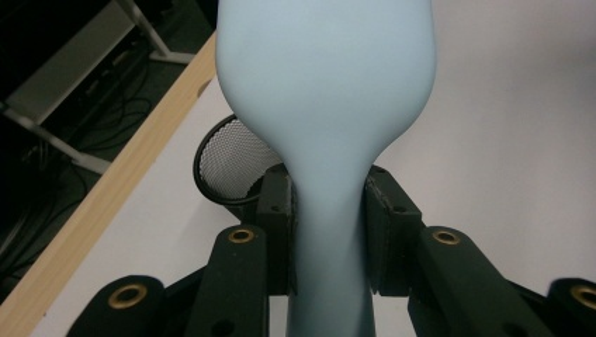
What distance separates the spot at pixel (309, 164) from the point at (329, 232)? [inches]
0.8 inches
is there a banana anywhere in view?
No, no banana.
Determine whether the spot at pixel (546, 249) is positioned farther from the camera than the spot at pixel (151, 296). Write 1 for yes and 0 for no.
1
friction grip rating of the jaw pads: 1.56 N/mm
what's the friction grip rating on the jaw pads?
1.56 N/mm
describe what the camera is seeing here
A black two-jaw gripper holds a smooth pale blue object with a wide end and a narrower neck, above a white table with a wood edge and a black mesh cup on it.
